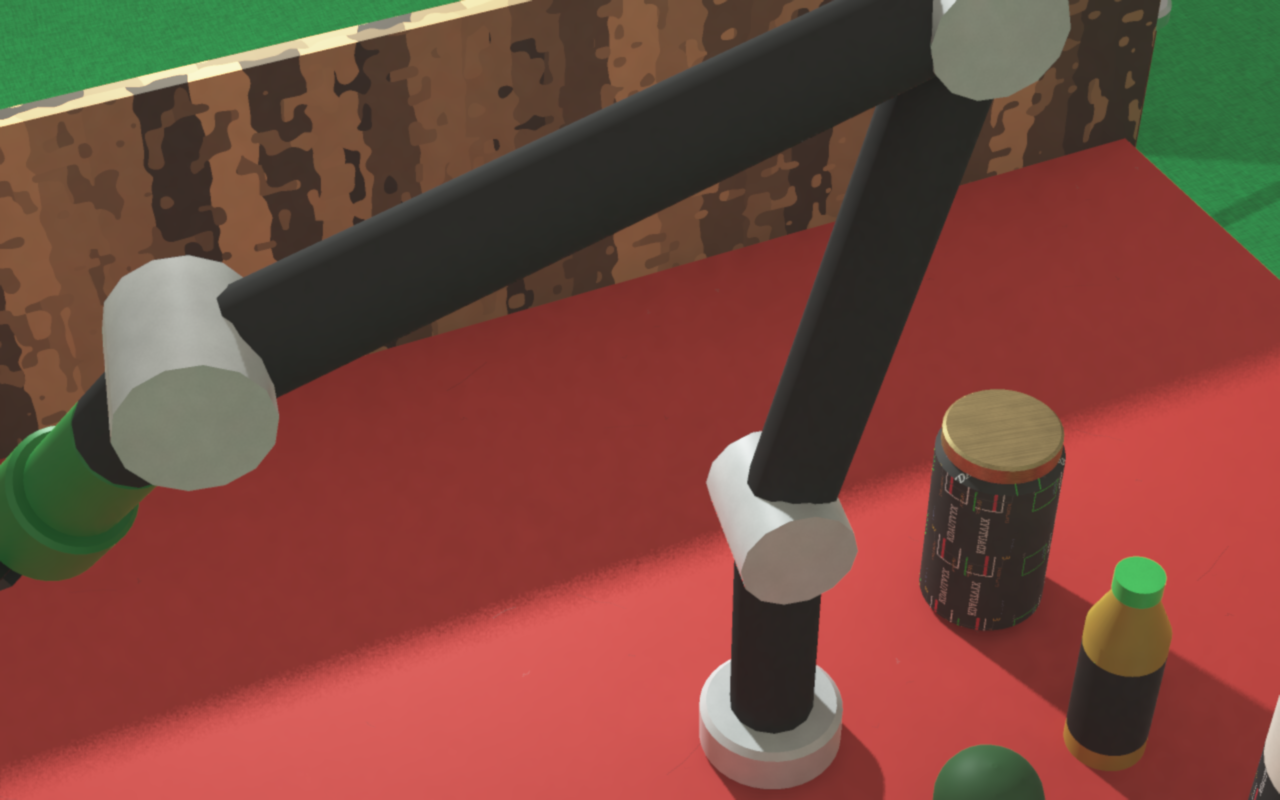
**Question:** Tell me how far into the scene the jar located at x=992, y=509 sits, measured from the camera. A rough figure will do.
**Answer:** 1.3 metres.

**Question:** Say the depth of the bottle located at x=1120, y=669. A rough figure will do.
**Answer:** 1.2 metres.

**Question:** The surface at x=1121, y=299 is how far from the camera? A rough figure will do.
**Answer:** 1.6 metres.

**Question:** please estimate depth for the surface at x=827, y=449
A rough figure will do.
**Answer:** 1.1 metres.

